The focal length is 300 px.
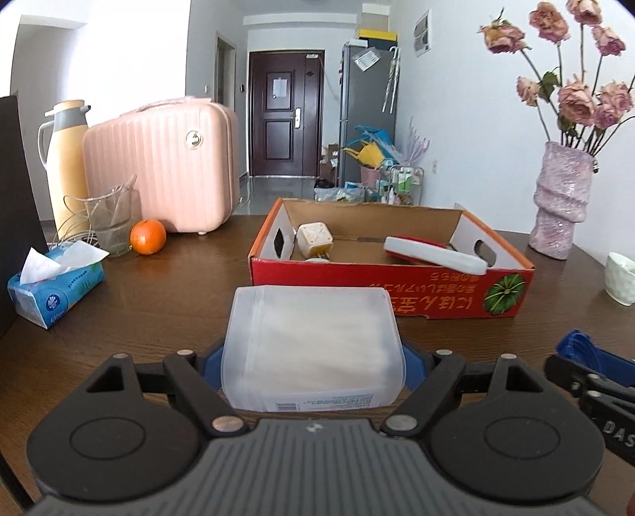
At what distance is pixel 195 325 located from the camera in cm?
30.0

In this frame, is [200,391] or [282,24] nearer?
[200,391]

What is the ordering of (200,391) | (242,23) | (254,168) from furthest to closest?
1. (254,168)
2. (242,23)
3. (200,391)

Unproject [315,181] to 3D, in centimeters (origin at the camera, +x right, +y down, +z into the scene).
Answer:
(-0.9, -127.7, 445.7)

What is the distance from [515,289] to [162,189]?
55.8 centimetres

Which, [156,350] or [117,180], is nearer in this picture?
[156,350]

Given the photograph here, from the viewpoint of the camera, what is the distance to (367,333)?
13.2cm

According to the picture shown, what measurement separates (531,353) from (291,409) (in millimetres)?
293

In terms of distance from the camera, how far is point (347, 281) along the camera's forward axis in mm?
291

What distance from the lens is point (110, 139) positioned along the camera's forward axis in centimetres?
40.7

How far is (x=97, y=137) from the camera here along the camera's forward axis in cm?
40.1

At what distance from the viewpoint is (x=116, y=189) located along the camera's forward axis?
1.451 feet

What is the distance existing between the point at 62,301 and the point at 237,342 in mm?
327

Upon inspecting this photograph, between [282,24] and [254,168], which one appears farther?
[254,168]

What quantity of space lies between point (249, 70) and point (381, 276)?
4.915m

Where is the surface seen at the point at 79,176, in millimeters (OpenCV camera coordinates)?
(-496, -186, 454)

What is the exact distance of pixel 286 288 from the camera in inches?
5.89

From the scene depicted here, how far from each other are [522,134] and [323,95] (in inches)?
156.51

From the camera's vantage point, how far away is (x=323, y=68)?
153.34 inches

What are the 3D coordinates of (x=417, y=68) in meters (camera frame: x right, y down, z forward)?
(0.826, -1.601, 1.931)

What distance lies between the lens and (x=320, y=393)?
0.373ft

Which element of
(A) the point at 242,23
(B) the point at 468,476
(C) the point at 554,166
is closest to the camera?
(B) the point at 468,476
